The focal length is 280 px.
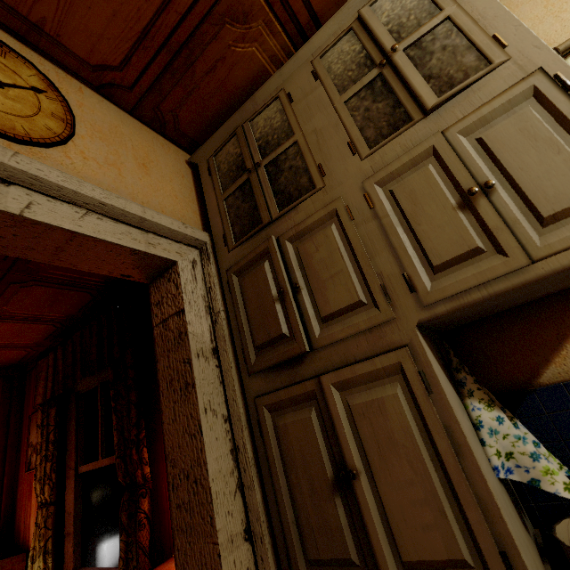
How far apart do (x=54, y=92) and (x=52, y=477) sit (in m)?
3.22

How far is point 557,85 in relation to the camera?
0.74 m

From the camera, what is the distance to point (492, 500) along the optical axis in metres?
0.66

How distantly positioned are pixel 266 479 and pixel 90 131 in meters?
1.50

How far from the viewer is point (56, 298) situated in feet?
8.81

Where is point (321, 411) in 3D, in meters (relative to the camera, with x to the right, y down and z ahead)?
(0.12, 0.41, 0.93)

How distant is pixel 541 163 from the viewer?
726 millimetres

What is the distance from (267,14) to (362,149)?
0.76 metres

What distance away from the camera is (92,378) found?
2.79 meters

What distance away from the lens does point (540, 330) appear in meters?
1.04

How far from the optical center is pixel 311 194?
1110mm

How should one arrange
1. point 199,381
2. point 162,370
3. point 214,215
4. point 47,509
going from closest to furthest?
point 199,381 → point 162,370 → point 214,215 → point 47,509

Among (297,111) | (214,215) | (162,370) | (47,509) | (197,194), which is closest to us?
(162,370)

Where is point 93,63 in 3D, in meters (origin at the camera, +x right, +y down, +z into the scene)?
(-0.80, -0.93, 1.19)

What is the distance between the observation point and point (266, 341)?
108 cm

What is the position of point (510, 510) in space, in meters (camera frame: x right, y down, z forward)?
(0.58, 0.58, 0.74)

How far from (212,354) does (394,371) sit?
0.70 metres

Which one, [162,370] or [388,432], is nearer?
[388,432]

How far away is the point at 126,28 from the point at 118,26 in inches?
1.1

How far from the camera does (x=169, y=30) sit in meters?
1.17

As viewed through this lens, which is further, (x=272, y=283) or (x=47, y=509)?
(x=47, y=509)

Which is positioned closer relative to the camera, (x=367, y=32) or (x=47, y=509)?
(x=367, y=32)

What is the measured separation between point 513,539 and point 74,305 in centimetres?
347
